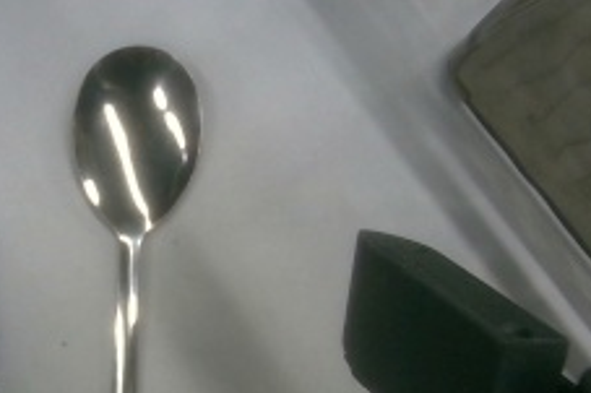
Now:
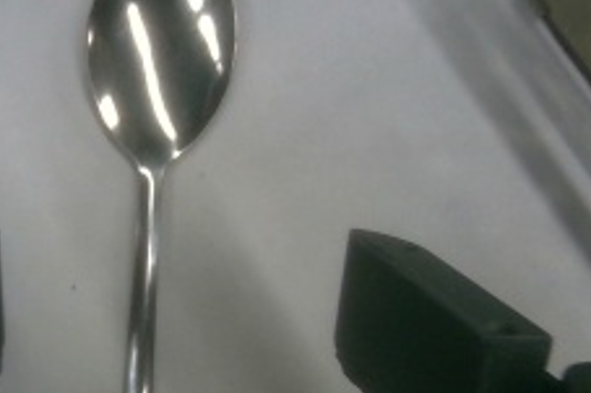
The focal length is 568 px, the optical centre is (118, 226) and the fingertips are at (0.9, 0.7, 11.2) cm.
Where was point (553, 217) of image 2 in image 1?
[487, 273]
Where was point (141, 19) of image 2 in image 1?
[117, 114]
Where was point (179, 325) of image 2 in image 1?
[162, 364]
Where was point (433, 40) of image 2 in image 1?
[374, 121]
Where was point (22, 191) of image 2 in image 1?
[18, 258]
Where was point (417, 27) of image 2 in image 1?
[359, 110]
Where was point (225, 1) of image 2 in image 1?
[190, 94]
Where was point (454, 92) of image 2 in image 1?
[394, 166]
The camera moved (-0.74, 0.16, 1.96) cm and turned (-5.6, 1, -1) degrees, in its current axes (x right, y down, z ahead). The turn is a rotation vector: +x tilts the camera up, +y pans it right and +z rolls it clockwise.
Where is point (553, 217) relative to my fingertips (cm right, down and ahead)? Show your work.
Same point in image 1: (487, 273)
Lens distortion: small
With the camera's turn undone = (487, 273) rotated by (5.6, -1, 1) degrees = (471, 223)
Disparity in x = 471 − 553 = -82 px
Pixels from centre = 471 − 118 = 353 px
Depth = (focal length × move right − pixels from centre × move ahead) / disparity = (568 × (-0.74) − 353 × 1.96) / (-82) = (-420.32 − 691.88) / (-82) = -1112.2 / (-82) = 13.6 cm
Right of the camera = (x − centre x) × depth / focal length = (553 − 118) × 13.6 / 568 = 10.4 cm
Down from the camera = (y − centre y) × depth / focal length = (217 − 226) × 13.6 / 568 = -0.2 cm
Offset = (right, down, depth) − fingertips = (10.4, -0.2, 13.6) − (0.9, 0.7, 11.2) = (9.5, -0.9, 2.4) cm
Would closing now pinch that exact spot? no
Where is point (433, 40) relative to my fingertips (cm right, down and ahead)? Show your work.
Same point in image 1: (374, 121)
Lens distortion: small
With the camera's turn undone = (374, 121) rotated by (5.6, -1, 1) degrees = (370, 68)
Disparity in x = 370 − 433 = -63 px
Pixels from centre = 370 − 118 = 252 px
Depth = (focal length × move right − pixels from centre × move ahead) / disparity = (568 × (-0.74) − 252 × 1.96) / (-63) = (-420.32 − 493.92) / (-63) = -914.24 / (-63) = 14.5 cm
Right of the camera = (x − centre x) × depth / focal length = (433 − 118) × 14.5 / 568 = 8.0 cm
Down from the camera = (y − centre y) × depth / focal length = (40 − 226) × 14.5 / 568 = -4.7 cm
Offset = (right, down, depth) − fingertips = (8.0, -4.7, 14.5) − (0.9, 0.7, 11.2) = (7.1, -5.4, 3.3) cm
Would closing now pinch that exact spot? no
